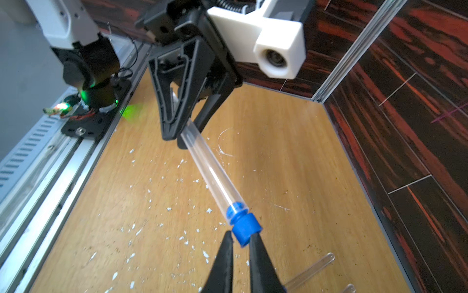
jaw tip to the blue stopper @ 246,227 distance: 0.8 centimetres
